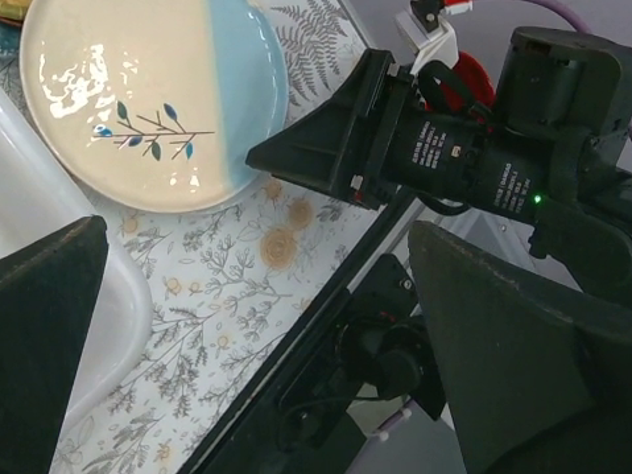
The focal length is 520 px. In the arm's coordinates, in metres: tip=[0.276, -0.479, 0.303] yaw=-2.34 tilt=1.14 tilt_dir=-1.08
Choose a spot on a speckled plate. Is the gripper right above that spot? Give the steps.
Speckled plate: pixel (153, 67)
Where the gripper would land: (49, 244)
Offset right in the picture ≈ 0.054 m
Offset up in the picture ≈ 0.130 m
Picture right, in the arm's axes = (cos(yaw), sin(yaw)) = (cos(-2.34), sin(-2.34)) = (-0.696, -0.718)
Picture up, in the arm's axes = (-sin(yaw), cos(yaw)) = (0.718, -0.696)
Move = offset right * picture right + offset up * picture up = 0.054 * (-0.696, -0.718) + 0.130 * (0.718, -0.696) = (0.056, -0.129) m
Target = tip + move = (0.276, -0.479) + (0.056, -0.129) = (0.332, -0.608) m
Distance to move = sqrt(0.056^2 + (-0.129)^2) = 0.141 m
Lined up (within 0.02 m)? 0.141 >= 0.02, so no
